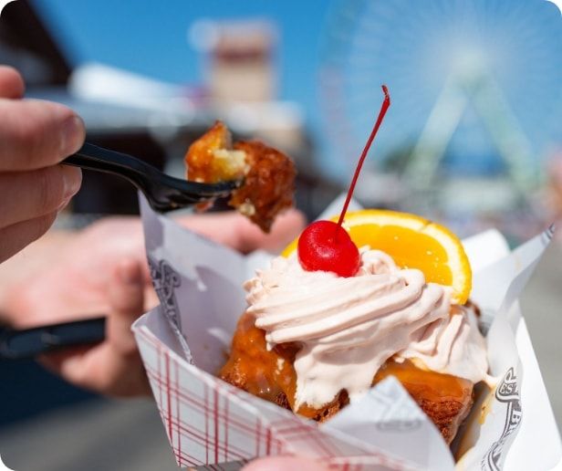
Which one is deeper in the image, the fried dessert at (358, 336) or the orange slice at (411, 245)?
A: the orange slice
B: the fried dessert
A

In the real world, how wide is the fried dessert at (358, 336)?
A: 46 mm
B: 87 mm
B

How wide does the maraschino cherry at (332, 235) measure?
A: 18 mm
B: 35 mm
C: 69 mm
A

